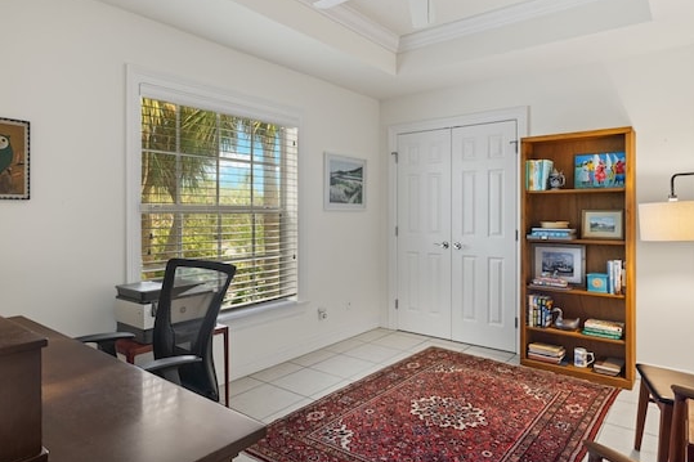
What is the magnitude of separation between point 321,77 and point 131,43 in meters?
1.72

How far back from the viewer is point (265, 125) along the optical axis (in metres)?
3.76

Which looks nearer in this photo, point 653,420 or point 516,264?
point 653,420

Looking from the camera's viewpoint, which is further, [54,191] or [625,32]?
[625,32]

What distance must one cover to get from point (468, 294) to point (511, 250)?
0.62m

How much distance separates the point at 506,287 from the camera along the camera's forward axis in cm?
413

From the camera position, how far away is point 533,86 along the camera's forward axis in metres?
3.92

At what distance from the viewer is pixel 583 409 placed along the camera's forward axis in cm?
288

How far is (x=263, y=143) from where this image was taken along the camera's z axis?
374 cm

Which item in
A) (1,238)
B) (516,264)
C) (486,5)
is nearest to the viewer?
(1,238)

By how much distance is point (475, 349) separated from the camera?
13.9 ft

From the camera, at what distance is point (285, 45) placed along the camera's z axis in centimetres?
328

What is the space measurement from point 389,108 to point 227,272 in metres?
3.28

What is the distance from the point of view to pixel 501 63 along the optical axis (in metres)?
3.67

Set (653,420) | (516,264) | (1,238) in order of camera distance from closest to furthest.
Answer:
(1,238), (653,420), (516,264)

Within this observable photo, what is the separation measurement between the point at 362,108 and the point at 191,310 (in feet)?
10.3

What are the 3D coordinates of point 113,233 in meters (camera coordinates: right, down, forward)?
(-1.41, 0.01, 2.77)

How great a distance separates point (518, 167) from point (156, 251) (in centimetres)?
306

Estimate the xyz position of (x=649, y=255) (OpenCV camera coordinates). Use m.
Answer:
(2.32, 0.19, 3.39)

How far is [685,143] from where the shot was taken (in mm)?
3214

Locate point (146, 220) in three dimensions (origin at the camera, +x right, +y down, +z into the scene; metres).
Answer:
(-1.31, -0.07, 2.97)

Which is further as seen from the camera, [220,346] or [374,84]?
[374,84]

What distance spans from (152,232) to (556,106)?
3.39 m
